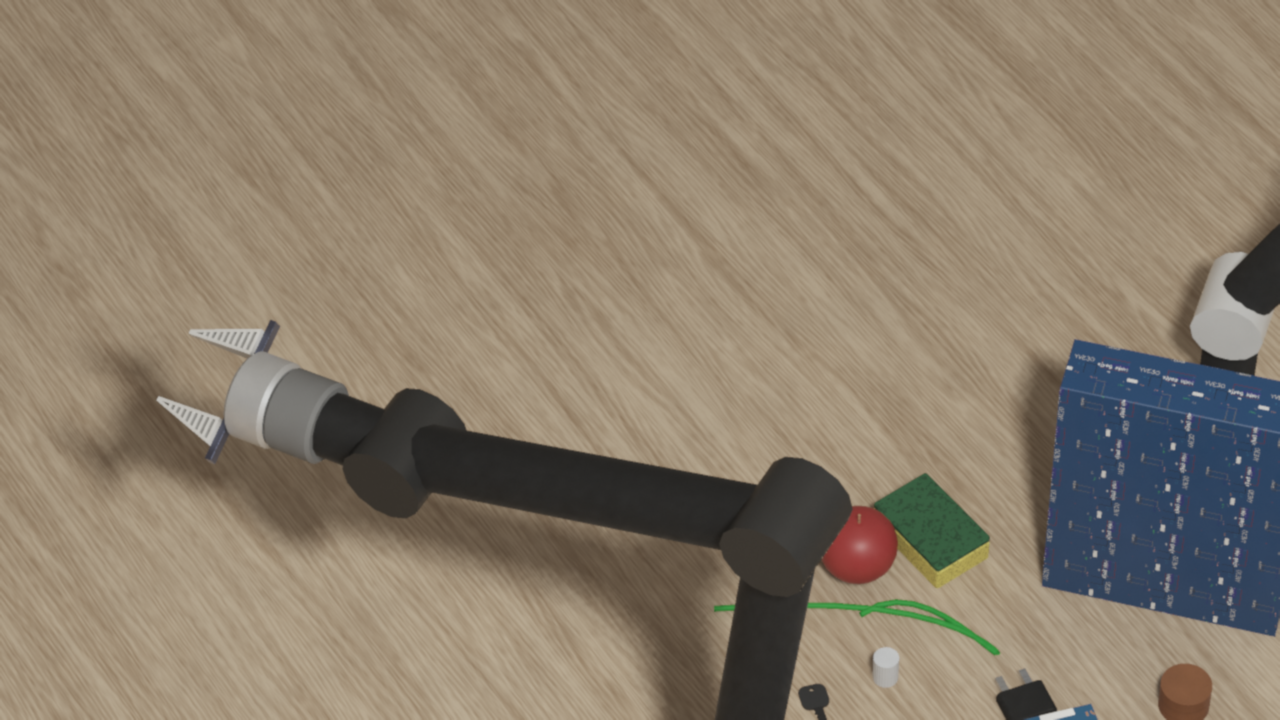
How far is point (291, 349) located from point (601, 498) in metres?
0.773

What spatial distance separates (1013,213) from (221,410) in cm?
77.2

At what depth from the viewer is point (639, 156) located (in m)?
3.913

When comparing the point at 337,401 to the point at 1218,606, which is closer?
the point at 337,401

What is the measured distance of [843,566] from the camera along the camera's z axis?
11.602 feet

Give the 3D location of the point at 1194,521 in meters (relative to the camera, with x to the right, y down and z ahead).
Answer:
(0.469, 0.137, 3.441)

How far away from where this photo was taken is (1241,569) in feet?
11.387

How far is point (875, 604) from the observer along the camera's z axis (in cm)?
355.2

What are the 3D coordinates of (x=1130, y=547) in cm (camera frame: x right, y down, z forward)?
(42.1, 16.1, 349.1)

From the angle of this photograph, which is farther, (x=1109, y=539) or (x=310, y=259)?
(x=310, y=259)

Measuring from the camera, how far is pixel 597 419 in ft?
12.144

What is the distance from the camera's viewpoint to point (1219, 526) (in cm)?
343.6

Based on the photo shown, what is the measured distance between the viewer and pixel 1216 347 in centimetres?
355.6

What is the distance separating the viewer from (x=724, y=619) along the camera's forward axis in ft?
11.653

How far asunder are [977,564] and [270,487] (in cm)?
63.7

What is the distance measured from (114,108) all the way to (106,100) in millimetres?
14

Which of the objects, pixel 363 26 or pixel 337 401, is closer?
pixel 337 401
